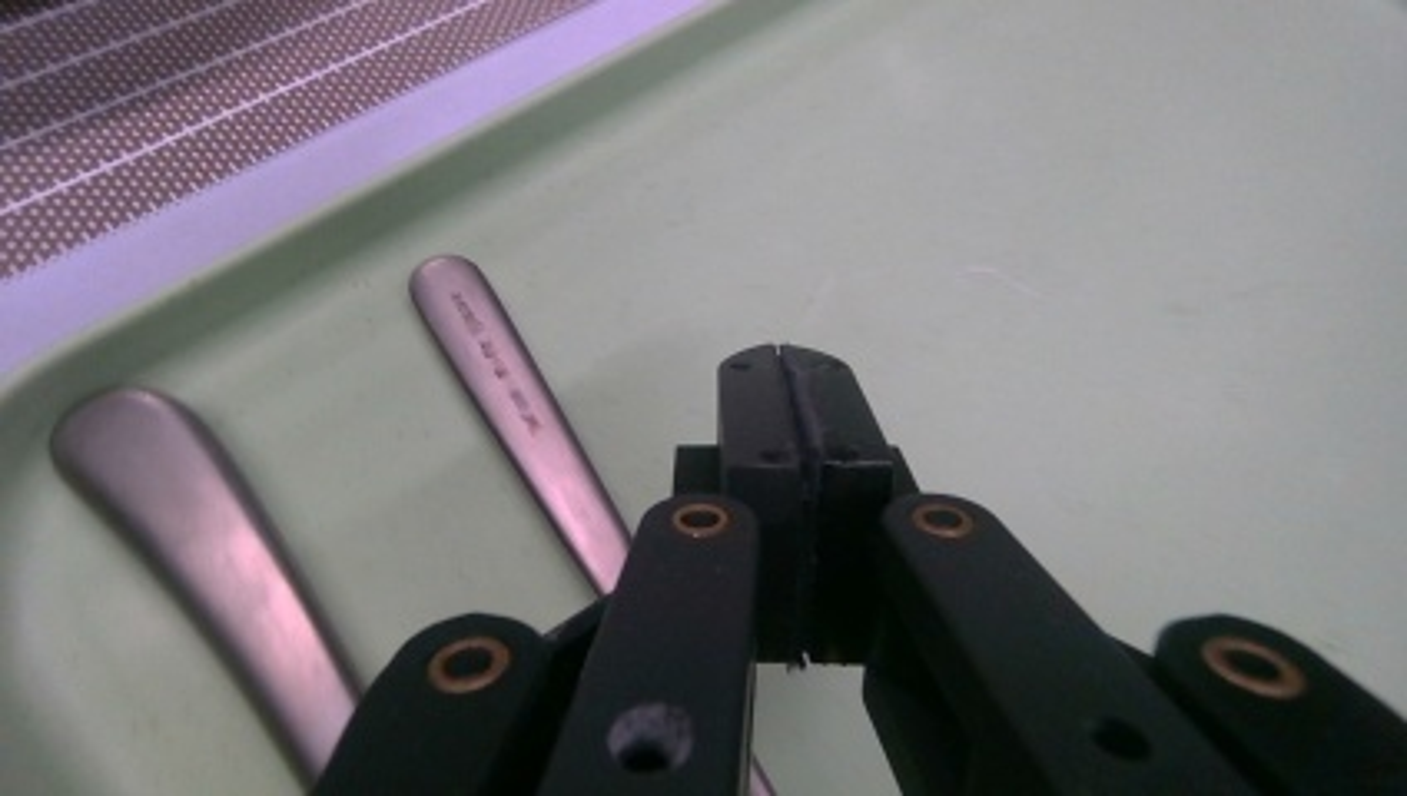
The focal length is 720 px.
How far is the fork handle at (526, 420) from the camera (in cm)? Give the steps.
Physical span ~ 1.1 cm
Opposite edges: (500, 436), (557, 402)
Span in the image = sqrt((557 - 500)**2 + (436 - 402)**2) = 66 px
Distance = focal length * physical span / span in the image = 720 * 1.1 / 66 = 12.0 cm
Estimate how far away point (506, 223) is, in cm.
13.6
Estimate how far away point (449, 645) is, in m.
0.059
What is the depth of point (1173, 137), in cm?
18.0
